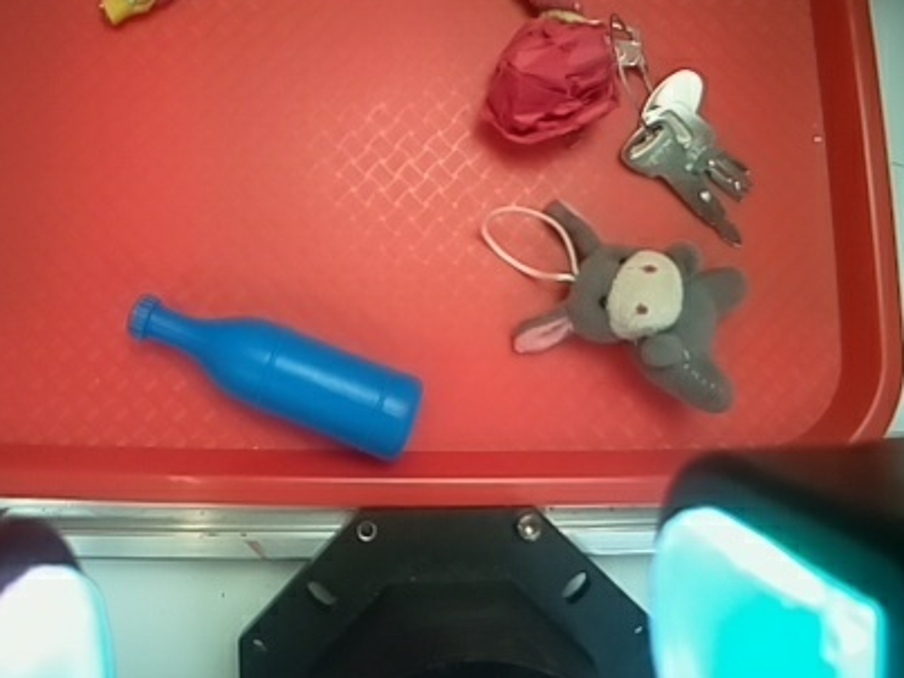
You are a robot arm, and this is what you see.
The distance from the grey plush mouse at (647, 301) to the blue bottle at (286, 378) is 5.1 inches.
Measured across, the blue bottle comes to 1.2 inches.
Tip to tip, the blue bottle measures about 4.4 inches.
